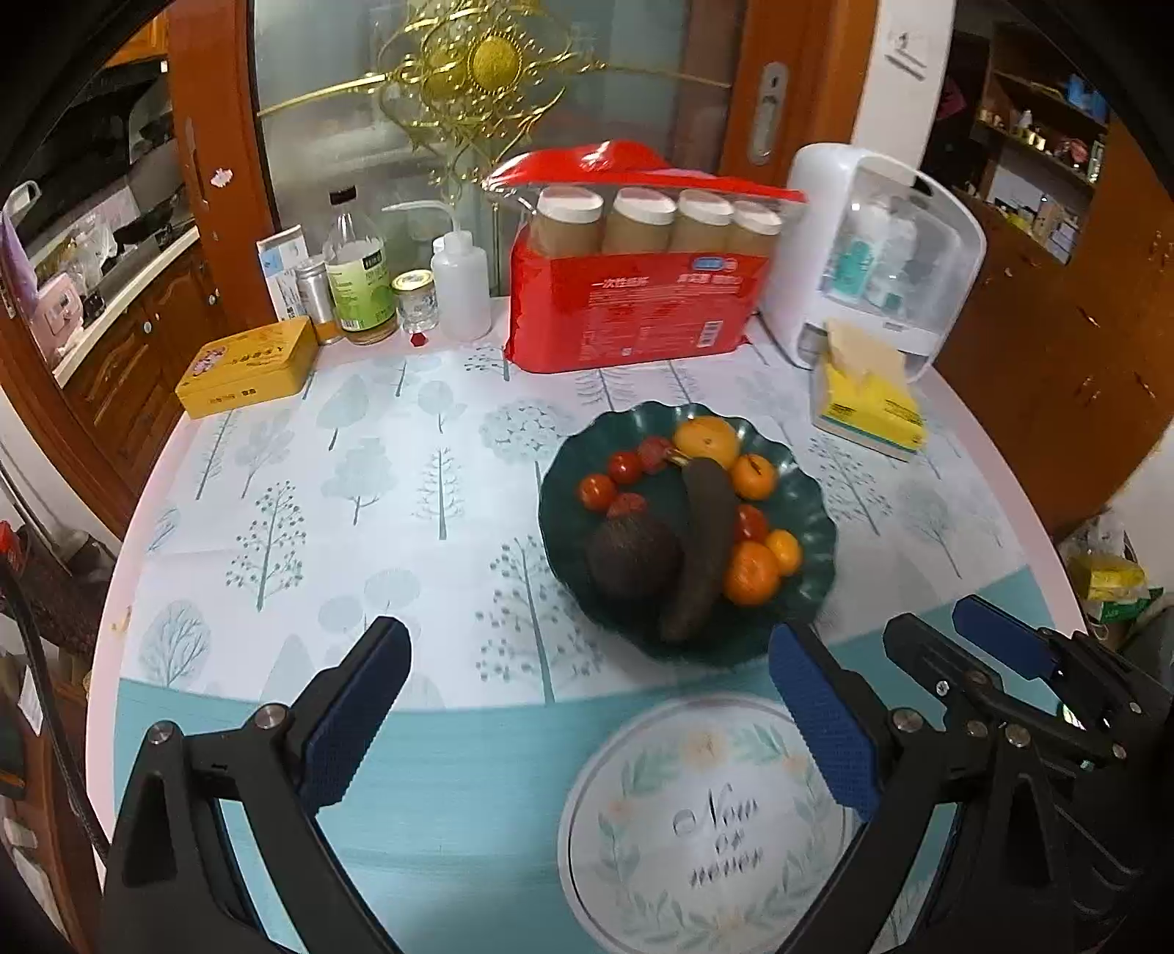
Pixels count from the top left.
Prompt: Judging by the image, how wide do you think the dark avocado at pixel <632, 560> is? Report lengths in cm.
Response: Best guess: 6.1 centimeters.

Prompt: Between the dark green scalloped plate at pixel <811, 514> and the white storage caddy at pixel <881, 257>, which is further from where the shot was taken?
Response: Probably the white storage caddy.

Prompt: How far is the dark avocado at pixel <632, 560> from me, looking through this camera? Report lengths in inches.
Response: The depth is 10.7 inches.

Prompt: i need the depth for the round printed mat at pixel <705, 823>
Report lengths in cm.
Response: It's 22.2 centimeters away.

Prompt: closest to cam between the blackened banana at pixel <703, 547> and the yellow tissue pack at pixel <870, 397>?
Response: The closer one is the blackened banana.

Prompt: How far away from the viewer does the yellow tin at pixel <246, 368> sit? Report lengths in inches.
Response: Somewhere near 15.2 inches.

